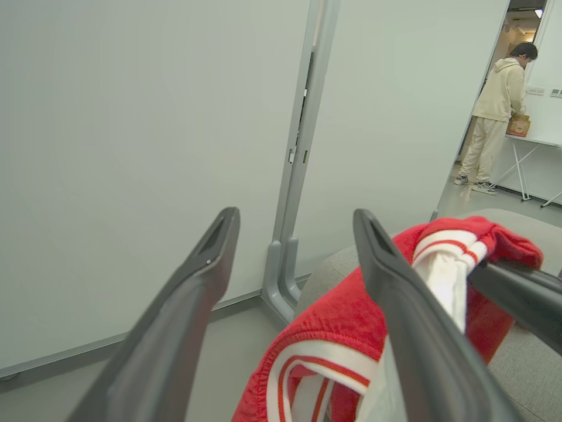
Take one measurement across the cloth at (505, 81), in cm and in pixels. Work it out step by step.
True span ≈ 62.3 cm
Opposite edges: (497, 120), (510, 57)
Span in pixels = √((510 - 497)² + (120 - 57)²) = 64 px
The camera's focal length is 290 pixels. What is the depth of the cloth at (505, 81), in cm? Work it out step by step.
Depth = focal length · true span / span in pixels = 290 · 62.3 / 64 = 282.3 cm
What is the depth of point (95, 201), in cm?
49.2
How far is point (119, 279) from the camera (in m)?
0.567
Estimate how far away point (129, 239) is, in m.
0.552
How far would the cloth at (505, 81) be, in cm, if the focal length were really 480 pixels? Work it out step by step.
Depth = focal length · true span / span in pixels = 480 · 62.3 / 64 = 467.2 cm
